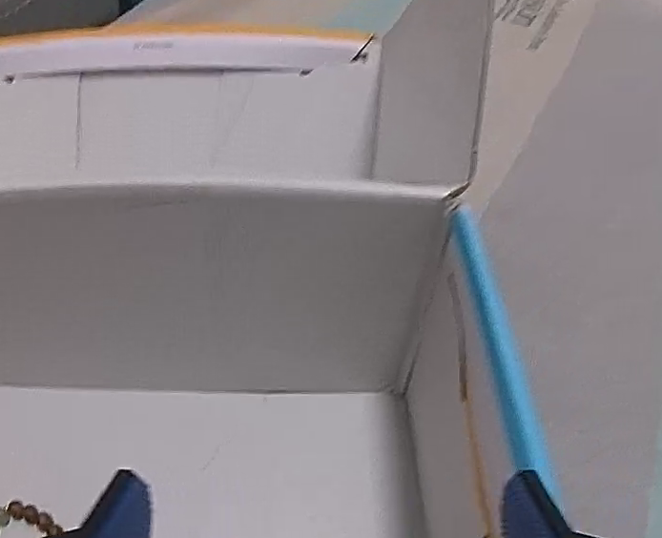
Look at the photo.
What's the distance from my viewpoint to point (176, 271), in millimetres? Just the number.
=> 227
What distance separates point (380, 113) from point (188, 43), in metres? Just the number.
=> 0.15
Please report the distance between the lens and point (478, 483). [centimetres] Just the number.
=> 17
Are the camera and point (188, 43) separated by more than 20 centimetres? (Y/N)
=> Y
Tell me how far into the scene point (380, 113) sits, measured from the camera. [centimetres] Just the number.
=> 42
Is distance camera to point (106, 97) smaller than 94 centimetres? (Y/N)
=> Y
